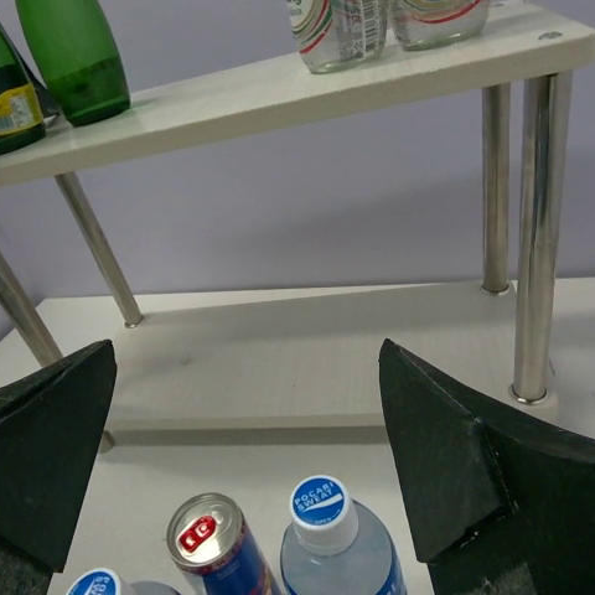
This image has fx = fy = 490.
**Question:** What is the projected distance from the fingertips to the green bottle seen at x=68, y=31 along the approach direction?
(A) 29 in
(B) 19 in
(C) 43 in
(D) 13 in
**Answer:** D

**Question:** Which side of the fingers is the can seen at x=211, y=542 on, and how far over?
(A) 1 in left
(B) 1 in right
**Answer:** A

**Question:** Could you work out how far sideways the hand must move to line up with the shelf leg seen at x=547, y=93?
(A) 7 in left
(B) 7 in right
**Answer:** B

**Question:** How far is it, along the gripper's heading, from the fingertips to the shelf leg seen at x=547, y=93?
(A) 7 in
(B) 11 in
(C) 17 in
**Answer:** A

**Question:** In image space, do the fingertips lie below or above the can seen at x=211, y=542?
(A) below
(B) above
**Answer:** B

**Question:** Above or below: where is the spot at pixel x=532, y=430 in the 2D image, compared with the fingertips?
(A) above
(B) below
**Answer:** B

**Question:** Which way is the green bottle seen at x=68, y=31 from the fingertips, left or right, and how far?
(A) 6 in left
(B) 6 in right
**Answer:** A

